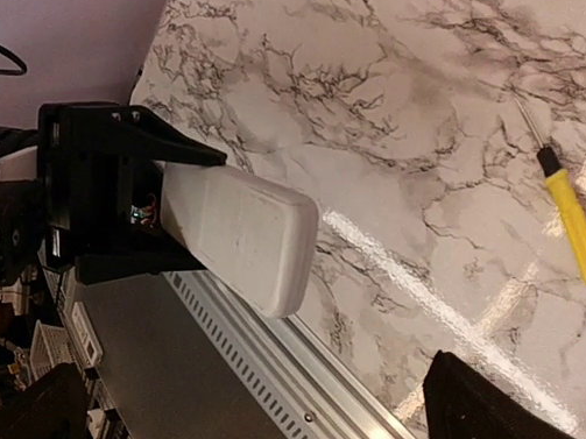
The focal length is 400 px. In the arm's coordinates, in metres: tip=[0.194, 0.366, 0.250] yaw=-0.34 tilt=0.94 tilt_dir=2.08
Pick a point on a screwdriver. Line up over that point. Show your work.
Screwdriver: at (585, 246)
Where the gripper would land: (483, 273)
Offset right in the image ≈ 0.078 m
Offset up in the image ≈ 0.020 m
Image right, in the arm's axes = (cos(yaw), sin(yaw)) = (cos(-0.34), sin(-0.34)) = (0.943, -0.333)
Image up, in the arm's axes = (-sin(yaw), cos(yaw)) = (0.333, 0.943)
Move = offset right × image right + offset up × image up = 0.078 × (0.943, -0.333) + 0.020 × (0.333, 0.943) = (0.080, -0.007) m
New position = tip + move = (0.194, 0.366) + (0.080, -0.007) = (0.274, 0.359) m
Length of the move = √(0.080² + (-0.007)²) = 0.080 m
Already lined up (within 0.02 m)? 0.080 ≥ 0.02, so no
